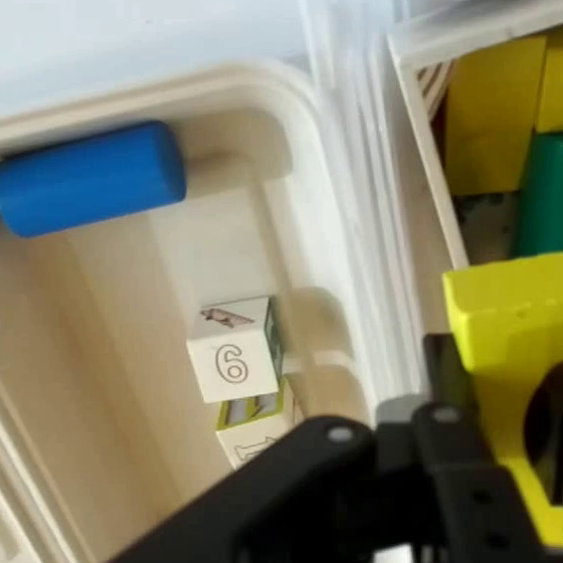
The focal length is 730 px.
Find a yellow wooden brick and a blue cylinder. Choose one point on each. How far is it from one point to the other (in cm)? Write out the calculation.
Yellow wooden brick: at (490, 105), depth ≈ 24.1 cm
Blue cylinder: at (80, 182), depth ≈ 25.4 cm
Difference across the image ≈ 14.2 cm
Depth difference = 25.4 − 24.1 = 1.3 cm
Distance = √(difference across the image² + depth difference²) = √(14.2² + 1.3²) = 14.3 cm
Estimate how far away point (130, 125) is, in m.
0.26
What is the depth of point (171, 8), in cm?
25.2
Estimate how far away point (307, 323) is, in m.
0.31
